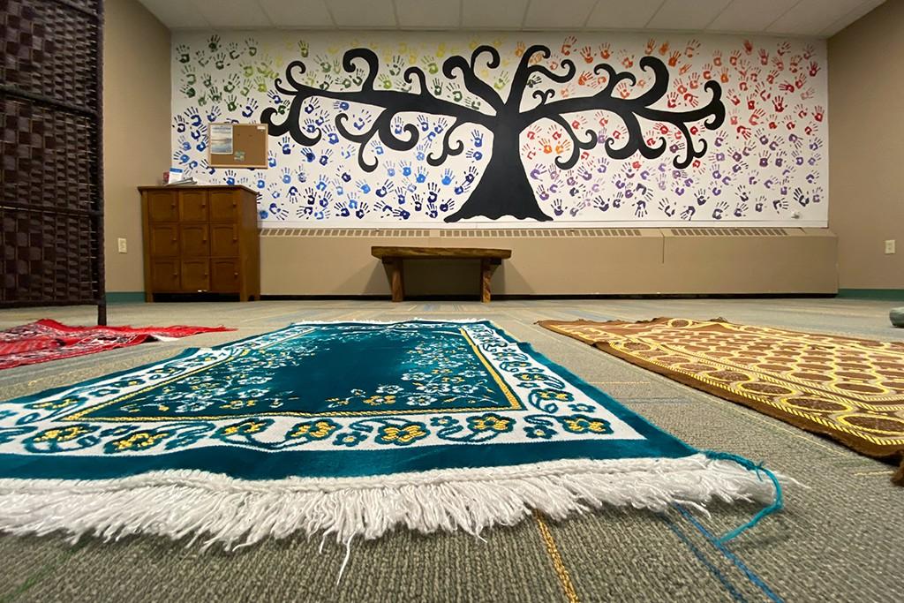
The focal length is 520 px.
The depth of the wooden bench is 4.1 m.
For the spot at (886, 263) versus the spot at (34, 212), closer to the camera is the spot at (34, 212).
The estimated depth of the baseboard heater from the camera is 4.8 m.
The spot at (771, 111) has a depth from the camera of 4.9 m.
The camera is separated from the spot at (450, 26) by 4.8 m.
